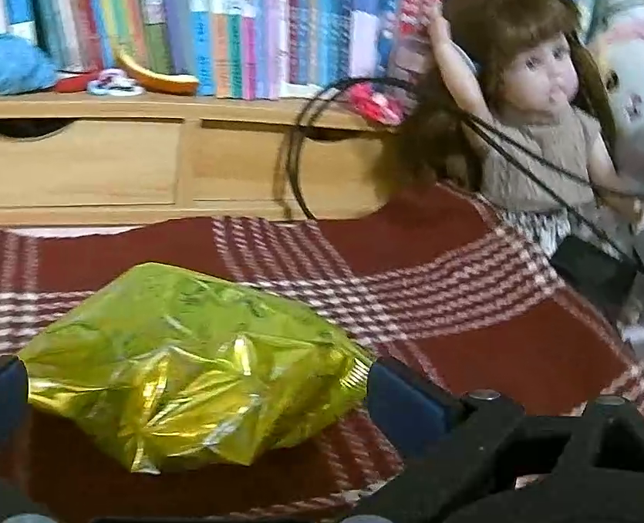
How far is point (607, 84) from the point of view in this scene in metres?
0.45

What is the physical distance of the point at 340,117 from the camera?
0.46 metres

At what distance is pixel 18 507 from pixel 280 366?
0.15m

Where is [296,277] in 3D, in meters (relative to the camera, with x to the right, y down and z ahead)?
(-0.016, 0.010, 0.362)

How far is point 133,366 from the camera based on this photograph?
0.20 metres

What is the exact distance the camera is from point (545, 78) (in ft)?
1.28

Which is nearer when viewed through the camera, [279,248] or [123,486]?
[123,486]

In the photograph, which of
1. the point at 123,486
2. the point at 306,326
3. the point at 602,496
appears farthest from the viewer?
the point at 306,326

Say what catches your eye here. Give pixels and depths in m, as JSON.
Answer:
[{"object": "big yellow foil bag", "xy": [198, 378], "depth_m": 0.204}]

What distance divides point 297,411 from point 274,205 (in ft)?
0.88

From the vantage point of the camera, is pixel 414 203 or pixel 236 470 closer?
pixel 236 470

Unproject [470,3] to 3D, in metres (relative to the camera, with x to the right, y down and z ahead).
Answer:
(0.121, -0.192, 0.401)

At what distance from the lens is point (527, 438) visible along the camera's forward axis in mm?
90

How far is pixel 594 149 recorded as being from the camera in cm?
43.2

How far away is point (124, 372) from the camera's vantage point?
20.1 cm

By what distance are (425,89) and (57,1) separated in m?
0.30

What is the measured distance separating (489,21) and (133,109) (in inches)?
10.50

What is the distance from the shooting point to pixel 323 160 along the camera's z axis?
1.527 ft
